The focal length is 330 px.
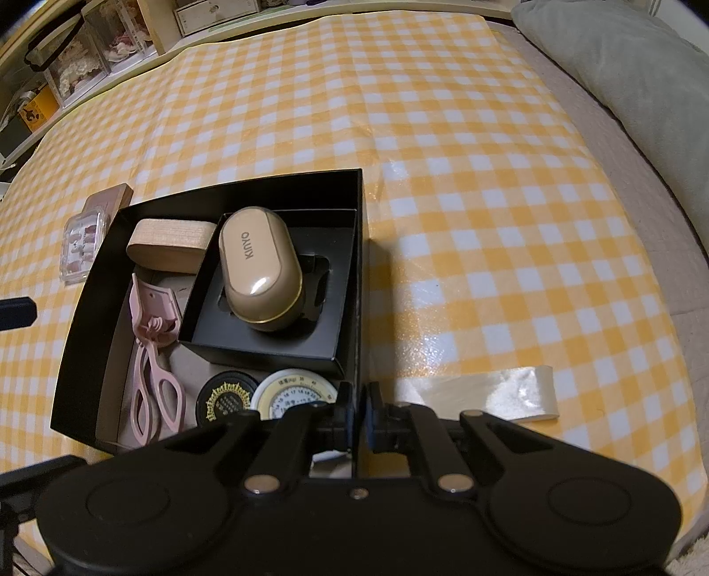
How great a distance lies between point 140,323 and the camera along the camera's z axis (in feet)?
0.62

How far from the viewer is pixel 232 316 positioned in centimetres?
18.9

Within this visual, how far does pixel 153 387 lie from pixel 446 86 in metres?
0.41

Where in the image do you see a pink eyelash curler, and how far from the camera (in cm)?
[152,354], 19.4 cm

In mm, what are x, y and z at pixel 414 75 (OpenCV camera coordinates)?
(63, -276, 319)

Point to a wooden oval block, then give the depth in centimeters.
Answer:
(170, 246), 20.5 centimeters

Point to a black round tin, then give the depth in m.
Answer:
(225, 399), 0.178 m

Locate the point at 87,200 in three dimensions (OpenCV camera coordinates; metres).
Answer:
(-0.330, -0.128, 0.279)

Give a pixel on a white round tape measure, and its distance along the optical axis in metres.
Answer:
(294, 392), 0.167 metres

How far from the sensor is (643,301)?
0.20 m

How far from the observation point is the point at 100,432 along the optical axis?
167 mm

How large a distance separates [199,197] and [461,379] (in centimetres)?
20.7

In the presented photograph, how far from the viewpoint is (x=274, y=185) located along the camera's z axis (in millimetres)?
192

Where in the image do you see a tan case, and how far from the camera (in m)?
(259, 270), 0.156 m

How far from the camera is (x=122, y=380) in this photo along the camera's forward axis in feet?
0.66

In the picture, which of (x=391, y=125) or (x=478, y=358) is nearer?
(x=478, y=358)

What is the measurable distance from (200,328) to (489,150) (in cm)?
28.1

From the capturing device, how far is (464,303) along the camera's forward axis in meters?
0.21

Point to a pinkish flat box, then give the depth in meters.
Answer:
(111, 194), 0.275 meters

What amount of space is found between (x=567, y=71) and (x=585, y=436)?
0.49 metres

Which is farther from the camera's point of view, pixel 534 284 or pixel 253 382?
pixel 534 284

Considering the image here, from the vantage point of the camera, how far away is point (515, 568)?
3.2 cm
